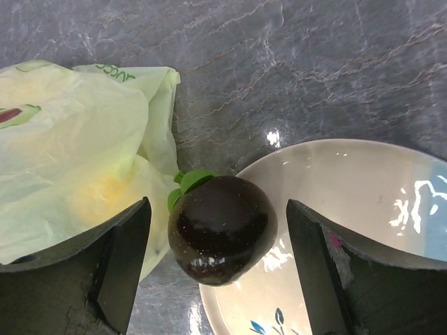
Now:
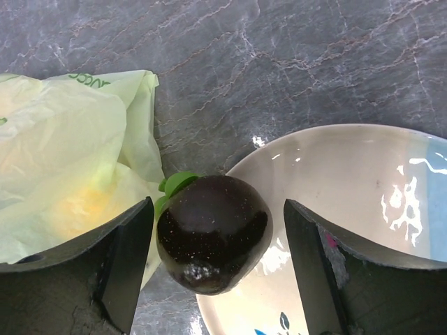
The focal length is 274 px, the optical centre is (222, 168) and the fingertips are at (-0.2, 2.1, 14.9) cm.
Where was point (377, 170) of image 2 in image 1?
[381, 186]
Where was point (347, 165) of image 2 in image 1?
[354, 178]
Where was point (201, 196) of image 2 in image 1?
[215, 197]
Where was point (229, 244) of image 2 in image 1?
[235, 245]
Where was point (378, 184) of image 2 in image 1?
[381, 199]
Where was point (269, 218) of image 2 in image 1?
[275, 222]
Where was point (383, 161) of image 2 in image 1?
[388, 178]
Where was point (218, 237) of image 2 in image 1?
[227, 239]
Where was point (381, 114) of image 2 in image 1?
[391, 133]
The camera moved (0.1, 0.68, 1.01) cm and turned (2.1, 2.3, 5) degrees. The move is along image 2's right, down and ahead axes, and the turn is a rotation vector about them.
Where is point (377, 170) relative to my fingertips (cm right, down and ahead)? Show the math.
In image 1: (381, 186)
Lens distortion: small
With the camera's turn undone = (381, 186) rotated by (-2.1, -2.3, -5) degrees = (368, 182)
Shift in y = 182 - 170 = 12 px
Pixels from centre = 182 - 168 = 14 px
Depth = (focal length × move down - pixels from centre × move ahead) / shift = (274 × 0.68 - 14 × 1.01) / 12 = (186.32 - 14.14) / 12 = 172.18 / 12 = 14.3 cm
Right of the camera = (x - centre x) × depth / focal length = (377 - 222) × 14.3 / 274 = 8.1 cm
Down from the camera = (y - centre y) × depth / focal length = (170 - 168) × 14.3 / 274 = 0.1 cm
Offset = (right, down, depth) - fingertips = (8.1, 0.1, 14.3) - (-0.2, 2.1, 14.9) = (8.3, -2.0, -0.6) cm
Between the fingers? no
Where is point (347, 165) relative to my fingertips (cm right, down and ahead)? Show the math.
In image 1: (354, 178)
Lens distortion: small
With the camera's turn undone = (354, 178) rotated by (-2.1, -2.3, -5) degrees = (342, 177)
Shift in y = 177 - 165 = 12 px
Pixels from centre = 177 - 168 = 9 px
Depth = (focal length × move down - pixels from centre × move ahead) / shift = (274 × 0.68 - 9 × 1.01) / 12 = (186.32 - 9.09) / 12 = 177.23 / 12 = 14.8 cm
Right of the camera = (x - centre x) × depth / focal length = (347 - 222) × 14.8 / 274 = 6.8 cm
Down from the camera = (y - centre y) × depth / focal length = (165 - 168) × 14.8 / 274 = -0.2 cm
Offset = (right, down, depth) - fingertips = (6.8, -0.2, 14.8) - (-0.2, 2.1, 14.9) = (7.0, -2.3, -0.1) cm
Between the fingers? no
